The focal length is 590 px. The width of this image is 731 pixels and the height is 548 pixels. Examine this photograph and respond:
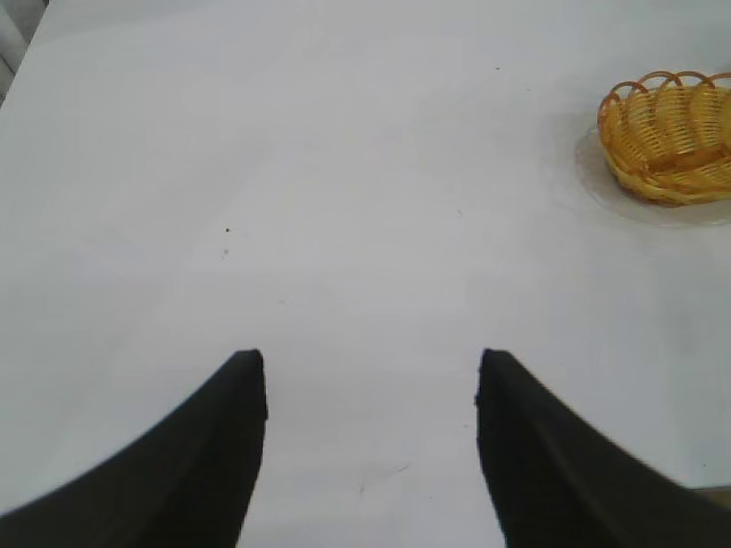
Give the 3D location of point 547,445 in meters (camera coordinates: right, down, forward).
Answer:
(0.025, 0.027, 0.085)

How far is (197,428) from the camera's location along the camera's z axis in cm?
8.8

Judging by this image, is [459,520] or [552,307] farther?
[552,307]

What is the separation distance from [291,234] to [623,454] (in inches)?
14.02

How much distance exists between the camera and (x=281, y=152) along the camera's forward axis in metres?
0.471

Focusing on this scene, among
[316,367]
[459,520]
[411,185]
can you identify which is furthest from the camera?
[411,185]

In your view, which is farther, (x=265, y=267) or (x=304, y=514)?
(x=265, y=267)

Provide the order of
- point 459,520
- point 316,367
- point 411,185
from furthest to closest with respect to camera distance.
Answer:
point 411,185 > point 316,367 > point 459,520

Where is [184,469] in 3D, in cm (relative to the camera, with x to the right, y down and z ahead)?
(-2.4, 2.7, 7.7)

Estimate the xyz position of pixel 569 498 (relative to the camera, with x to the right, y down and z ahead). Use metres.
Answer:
(0.025, 0.030, 0.074)

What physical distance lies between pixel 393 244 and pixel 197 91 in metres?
0.232

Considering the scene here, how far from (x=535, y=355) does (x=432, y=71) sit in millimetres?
284

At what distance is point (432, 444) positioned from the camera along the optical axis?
341 millimetres

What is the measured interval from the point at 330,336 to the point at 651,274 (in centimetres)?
22.5

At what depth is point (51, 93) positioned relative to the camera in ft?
1.660

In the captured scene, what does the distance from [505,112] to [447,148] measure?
2.69 inches

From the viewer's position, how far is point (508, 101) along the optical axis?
1.676 feet

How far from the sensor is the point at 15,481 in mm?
325

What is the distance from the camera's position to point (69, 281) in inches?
15.68

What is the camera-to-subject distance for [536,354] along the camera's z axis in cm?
37.4

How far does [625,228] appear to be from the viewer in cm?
43.3

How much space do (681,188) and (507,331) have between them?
0.159 metres
